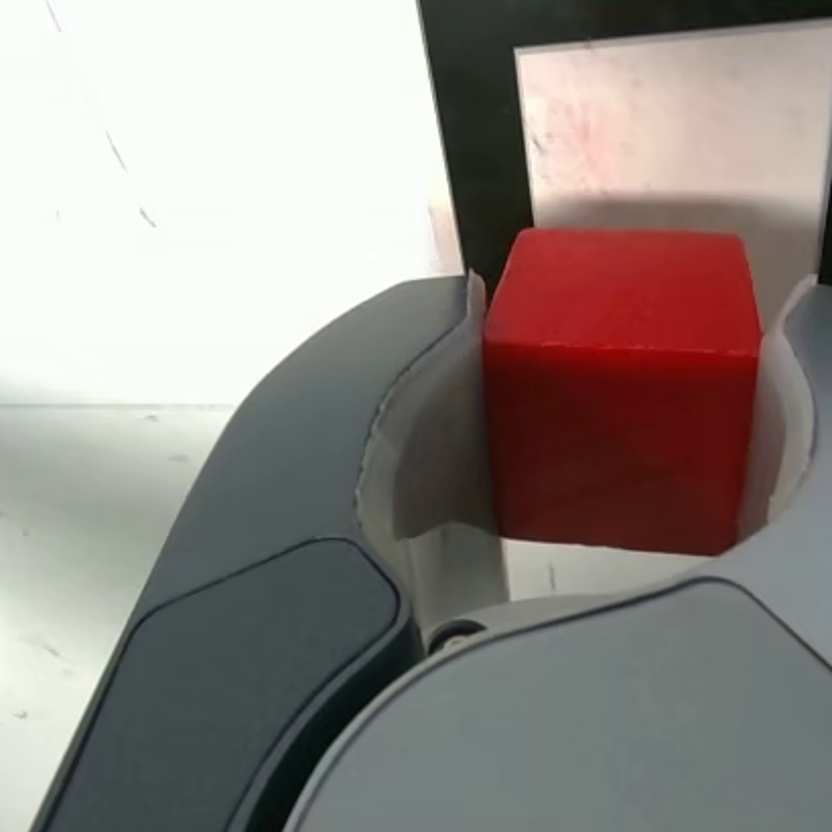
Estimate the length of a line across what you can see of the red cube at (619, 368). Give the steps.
Actual size ≈ 5.3 cm
Endpoints: (605, 545), (630, 231)
Size in pixels = sqrt((630 - 605)^2 + (545 - 231)^2) = 315 px
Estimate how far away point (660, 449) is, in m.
0.12
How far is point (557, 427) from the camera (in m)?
0.12
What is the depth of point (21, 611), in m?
0.32
